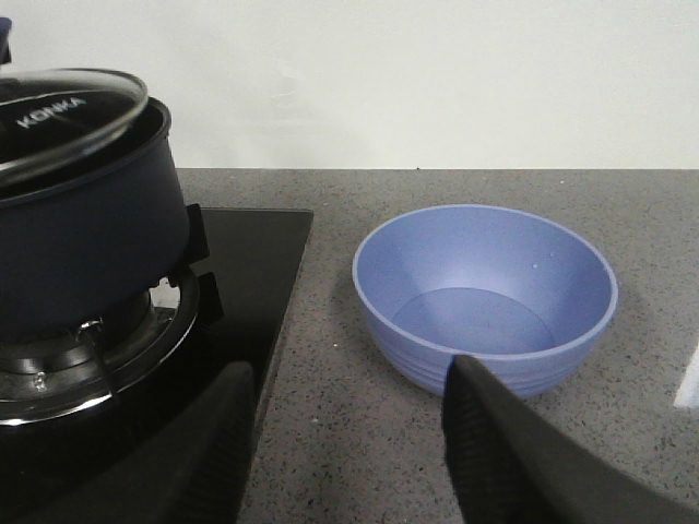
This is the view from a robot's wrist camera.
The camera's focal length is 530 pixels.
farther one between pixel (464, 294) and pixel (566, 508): pixel (464, 294)
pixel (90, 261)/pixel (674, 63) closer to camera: pixel (90, 261)
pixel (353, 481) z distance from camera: 28.6 cm
